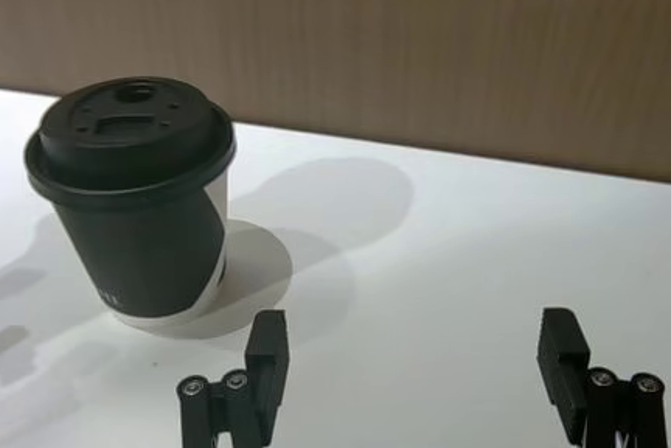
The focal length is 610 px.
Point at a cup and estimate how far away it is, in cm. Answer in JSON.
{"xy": [129, 157], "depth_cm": 25.1}
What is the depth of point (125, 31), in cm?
46.1
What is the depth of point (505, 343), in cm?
32.4
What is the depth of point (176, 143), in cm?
25.9
